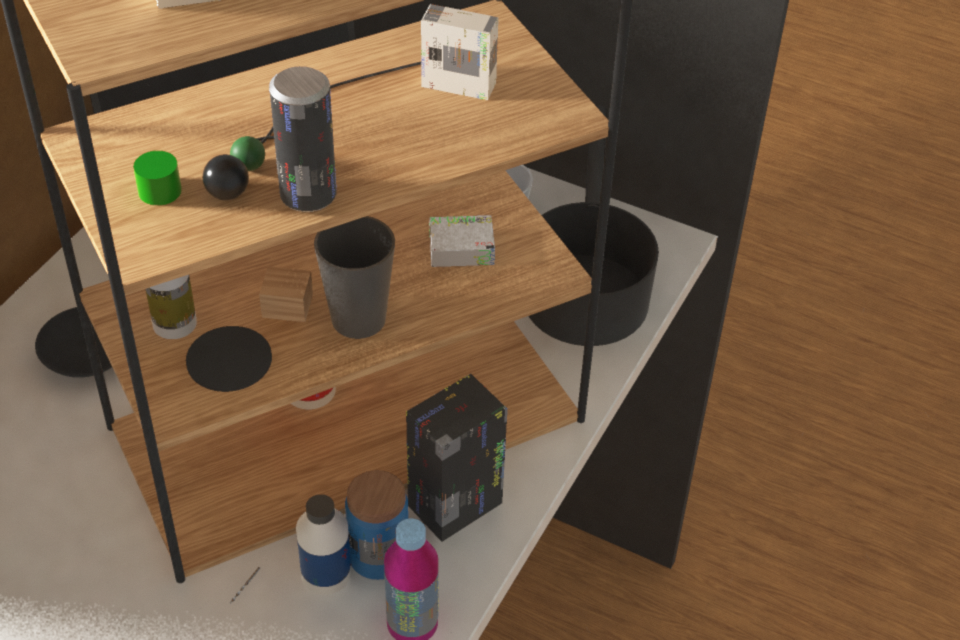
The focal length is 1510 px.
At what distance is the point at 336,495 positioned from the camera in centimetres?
173.5

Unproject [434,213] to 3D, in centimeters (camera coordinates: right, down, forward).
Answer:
(-5.2, -12.2, 173.8)

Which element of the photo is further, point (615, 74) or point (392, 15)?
point (392, 15)

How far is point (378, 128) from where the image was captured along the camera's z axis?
4.895ft

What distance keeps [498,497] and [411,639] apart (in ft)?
0.677

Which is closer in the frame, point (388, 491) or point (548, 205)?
point (388, 491)

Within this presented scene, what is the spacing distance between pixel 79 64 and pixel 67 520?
0.697m

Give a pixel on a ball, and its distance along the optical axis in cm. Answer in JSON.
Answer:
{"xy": [225, 177], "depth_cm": 138.4}

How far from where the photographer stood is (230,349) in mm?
1581

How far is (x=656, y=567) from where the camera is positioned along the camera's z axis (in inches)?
108.83

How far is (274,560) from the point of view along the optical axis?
1687 mm

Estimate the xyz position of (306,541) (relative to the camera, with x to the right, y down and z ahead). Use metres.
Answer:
(-0.183, 0.234, 1.596)

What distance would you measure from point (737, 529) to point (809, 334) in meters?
0.544

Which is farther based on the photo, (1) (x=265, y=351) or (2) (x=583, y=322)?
(2) (x=583, y=322)

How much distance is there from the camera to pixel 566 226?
1.985 meters

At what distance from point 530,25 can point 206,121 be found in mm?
711

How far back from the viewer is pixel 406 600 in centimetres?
155.5

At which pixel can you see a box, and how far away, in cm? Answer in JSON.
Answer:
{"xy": [459, 51], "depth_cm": 149.2}

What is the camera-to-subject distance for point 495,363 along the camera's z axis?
6.168 feet
